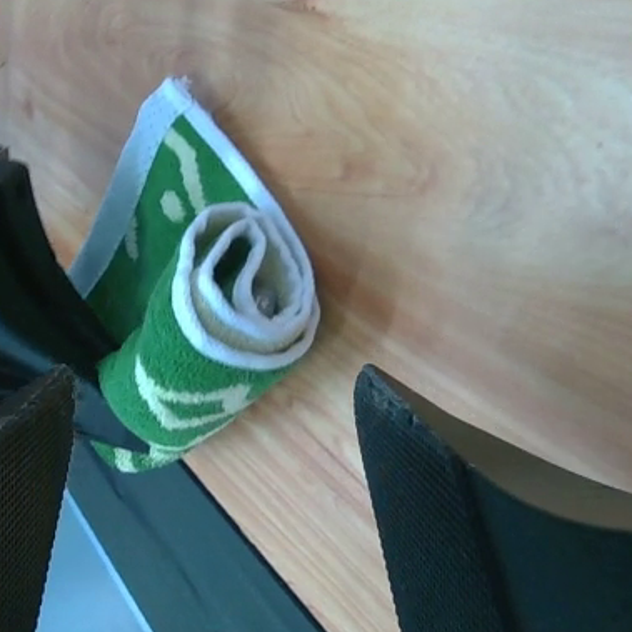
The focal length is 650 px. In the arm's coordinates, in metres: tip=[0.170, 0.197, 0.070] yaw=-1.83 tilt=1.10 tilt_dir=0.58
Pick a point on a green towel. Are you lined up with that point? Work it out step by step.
Green towel: at (192, 269)
Where the gripper would land if lowered straight down: (394, 337)
Offset right in the picture ≈ -0.038 m
Offset up in the picture ≈ 0.018 m
Picture right, in the arm's axes = (cos(yaw), sin(yaw)) = (cos(-1.83), sin(-1.83)) = (-0.256, -0.967)
Picture up, in the arm's axes = (-sin(yaw), cos(yaw)) = (0.967, -0.256)
Move = offset right · picture right + offset up · picture up = -0.038 · (-0.256, -0.967) + 0.018 · (0.967, -0.256) = (0.027, 0.032) m
New position = tip + move = (0.170, 0.197) + (0.027, 0.032) = (0.197, 0.229) m
Length of the move = √(0.027² + 0.032²) = 0.042 m
Lined up (within 0.02 m)? 0.042 ≥ 0.02, so no
